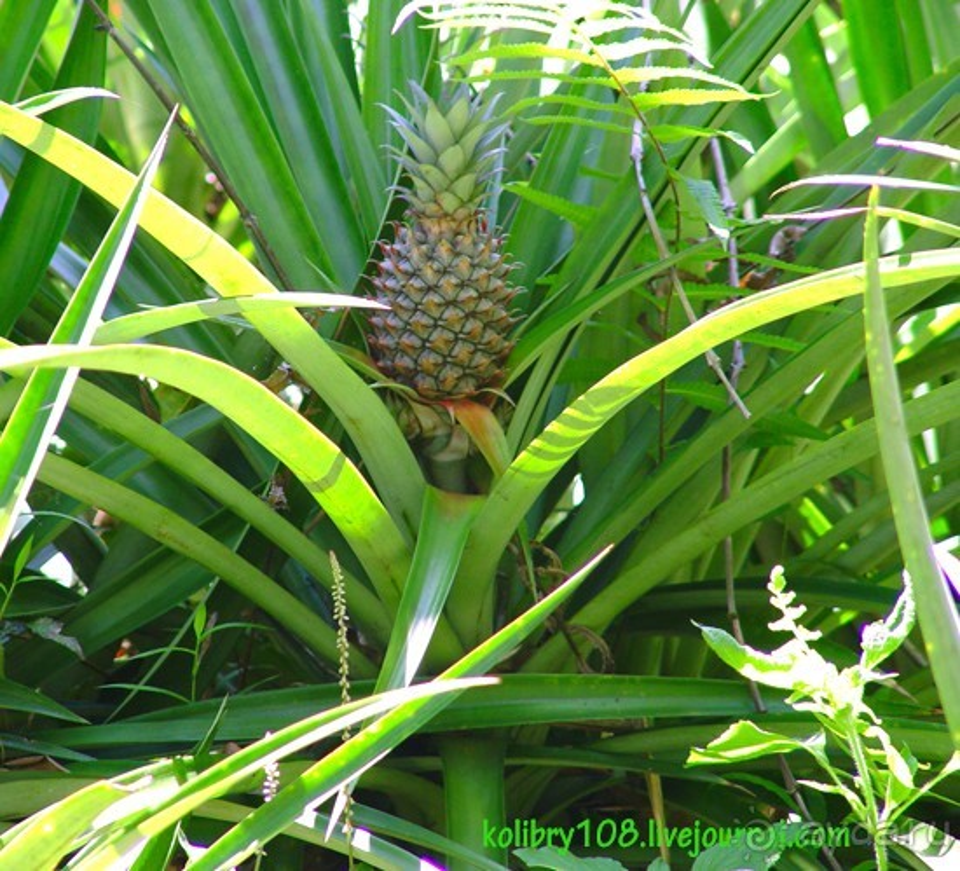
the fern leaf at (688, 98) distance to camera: 4.7 ft.
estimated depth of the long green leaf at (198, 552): 5.1 ft.
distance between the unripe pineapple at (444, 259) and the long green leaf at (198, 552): 1.0 ft.
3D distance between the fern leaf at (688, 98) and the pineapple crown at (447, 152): 0.7 ft.
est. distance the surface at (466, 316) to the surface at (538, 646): 1.0 ft.
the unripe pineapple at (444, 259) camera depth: 5.1 ft.
